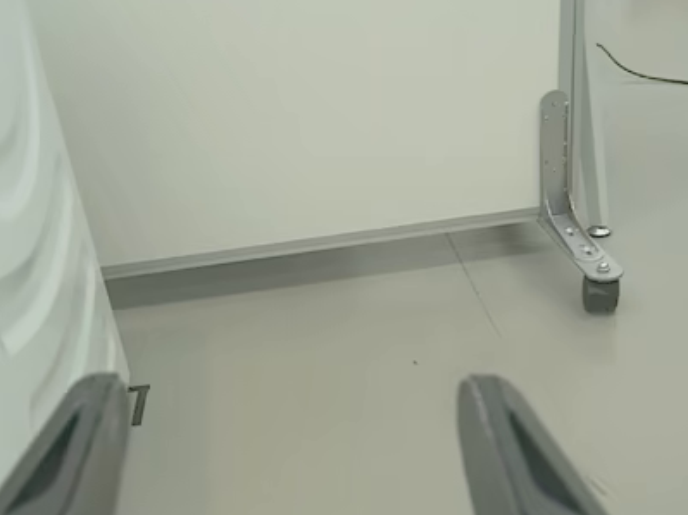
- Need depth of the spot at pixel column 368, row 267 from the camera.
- around 123.8 cm
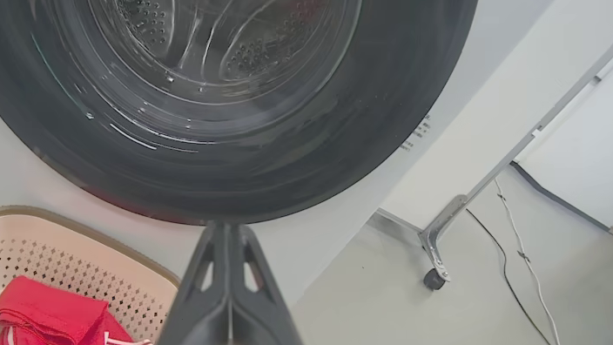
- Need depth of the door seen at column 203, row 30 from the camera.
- around 43.4 cm
